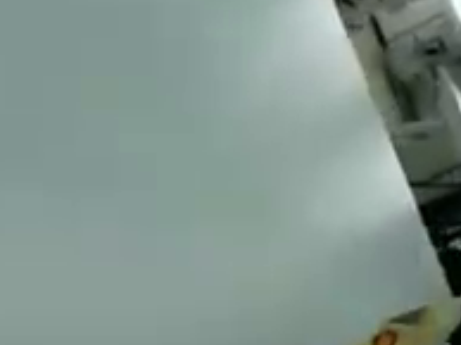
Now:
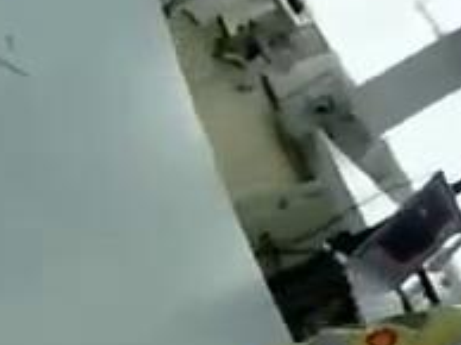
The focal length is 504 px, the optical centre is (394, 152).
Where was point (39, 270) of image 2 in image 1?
[193, 173]
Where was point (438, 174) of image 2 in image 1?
out of view
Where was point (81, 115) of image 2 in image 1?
[235, 6]
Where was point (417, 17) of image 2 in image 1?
out of view
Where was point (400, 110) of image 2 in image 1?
out of view
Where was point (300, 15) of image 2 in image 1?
out of view
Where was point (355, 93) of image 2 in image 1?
out of view
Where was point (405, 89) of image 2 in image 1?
out of view
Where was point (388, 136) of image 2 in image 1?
out of view
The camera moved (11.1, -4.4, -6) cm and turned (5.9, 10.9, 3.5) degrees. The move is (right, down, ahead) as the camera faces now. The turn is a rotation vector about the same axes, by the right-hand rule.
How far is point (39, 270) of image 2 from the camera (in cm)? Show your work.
In image 1: (193, 173)
Lens distortion: too large to triangulate
Depth by eye ≈ 33.4 cm
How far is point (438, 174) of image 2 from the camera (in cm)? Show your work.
In image 1: out of view, so can't triangulate
Depth by eye ≈ 90.1 cm
